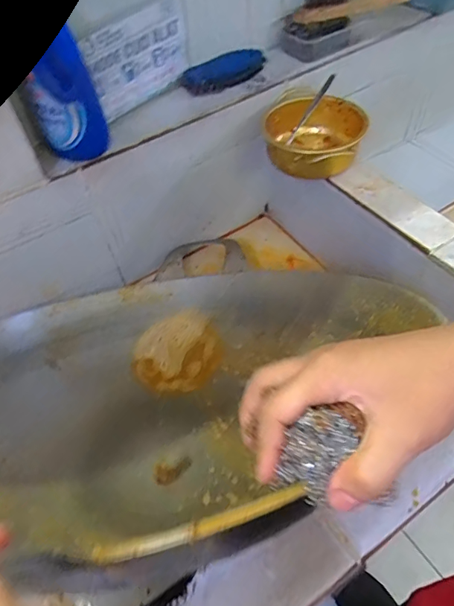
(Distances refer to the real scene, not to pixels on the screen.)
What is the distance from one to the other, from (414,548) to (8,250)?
3.943 feet

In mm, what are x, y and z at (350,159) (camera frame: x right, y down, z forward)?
(187, -218, 671)

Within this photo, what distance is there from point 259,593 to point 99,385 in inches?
17.24

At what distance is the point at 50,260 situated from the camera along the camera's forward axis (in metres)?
0.747

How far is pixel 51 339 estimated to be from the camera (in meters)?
0.747

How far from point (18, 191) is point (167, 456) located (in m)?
0.434

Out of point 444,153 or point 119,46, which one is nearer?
point 119,46

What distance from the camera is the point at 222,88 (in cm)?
74.8

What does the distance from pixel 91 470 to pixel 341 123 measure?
68.0cm

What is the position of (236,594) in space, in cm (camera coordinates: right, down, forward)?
(0.9, 26.9, 40.7)

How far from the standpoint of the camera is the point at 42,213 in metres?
0.702

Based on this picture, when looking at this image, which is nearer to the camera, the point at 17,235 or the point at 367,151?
the point at 17,235

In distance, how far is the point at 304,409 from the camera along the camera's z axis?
0.817 ft

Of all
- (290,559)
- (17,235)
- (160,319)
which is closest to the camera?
(290,559)

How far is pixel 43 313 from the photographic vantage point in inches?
29.96

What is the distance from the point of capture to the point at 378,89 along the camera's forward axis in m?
0.961

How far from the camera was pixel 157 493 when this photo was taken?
0.566m

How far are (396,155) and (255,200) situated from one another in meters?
0.453

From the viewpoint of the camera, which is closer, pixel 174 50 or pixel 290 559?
pixel 290 559

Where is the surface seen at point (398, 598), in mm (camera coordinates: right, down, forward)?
(429, 738, 1105)

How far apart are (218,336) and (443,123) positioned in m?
0.816

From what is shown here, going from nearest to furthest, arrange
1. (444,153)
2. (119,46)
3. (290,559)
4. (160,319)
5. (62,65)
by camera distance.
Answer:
1. (290,559)
2. (62,65)
3. (119,46)
4. (160,319)
5. (444,153)

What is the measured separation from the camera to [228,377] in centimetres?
73.9
